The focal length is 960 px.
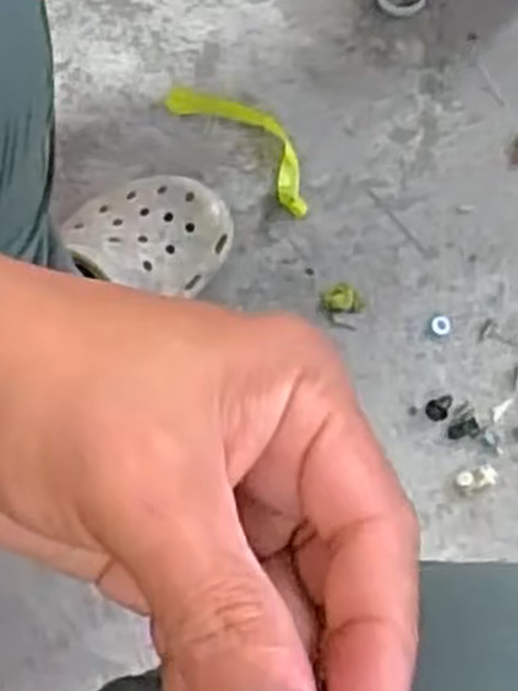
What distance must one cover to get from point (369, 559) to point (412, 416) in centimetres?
55.2

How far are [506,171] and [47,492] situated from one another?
682 millimetres

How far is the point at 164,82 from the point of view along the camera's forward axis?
0.801 m

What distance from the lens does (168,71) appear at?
0.803 meters

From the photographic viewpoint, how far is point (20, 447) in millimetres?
188

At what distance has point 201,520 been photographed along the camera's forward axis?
18.4cm

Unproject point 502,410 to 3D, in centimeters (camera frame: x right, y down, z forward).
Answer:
(18.2, 4.7, 73.9)

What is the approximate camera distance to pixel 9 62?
1.068 ft

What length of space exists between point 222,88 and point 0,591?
0.434 m

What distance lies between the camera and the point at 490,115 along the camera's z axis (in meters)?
0.813

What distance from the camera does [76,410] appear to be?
0.613 ft

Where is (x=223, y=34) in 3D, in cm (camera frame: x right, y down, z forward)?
(-3.1, -27.3, 81.7)

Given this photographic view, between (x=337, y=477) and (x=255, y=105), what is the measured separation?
0.644 m

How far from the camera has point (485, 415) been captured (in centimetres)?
73.9

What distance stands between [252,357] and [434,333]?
0.565 meters

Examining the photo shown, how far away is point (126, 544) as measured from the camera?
0.182 meters

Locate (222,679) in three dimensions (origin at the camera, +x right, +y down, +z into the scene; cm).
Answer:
(-0.7, 5.9, 17.9)
